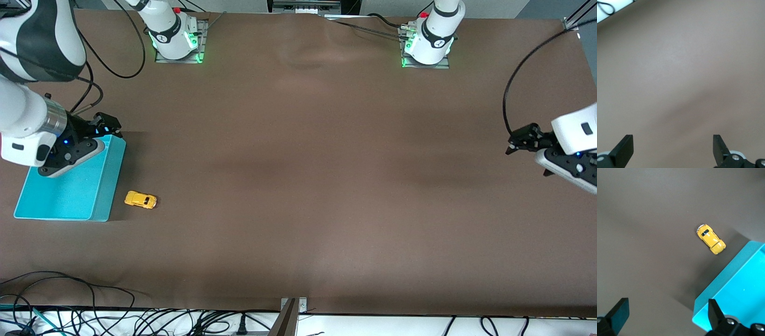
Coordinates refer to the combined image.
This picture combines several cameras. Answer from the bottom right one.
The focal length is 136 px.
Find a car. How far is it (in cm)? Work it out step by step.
Position in the image: (712, 239)
Edge pixels: (700, 226), (721, 251)
Apparent size = sqrt((721 - 700)^2 + (251 - 226)^2) = 33 px
Physical size: about 10.7 cm
Distance = focal length * physical size / apparent size = 136 * 10.7 / 33 = 44.1 cm
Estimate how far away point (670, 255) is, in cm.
48.2
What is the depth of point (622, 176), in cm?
42.8
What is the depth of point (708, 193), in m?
0.420
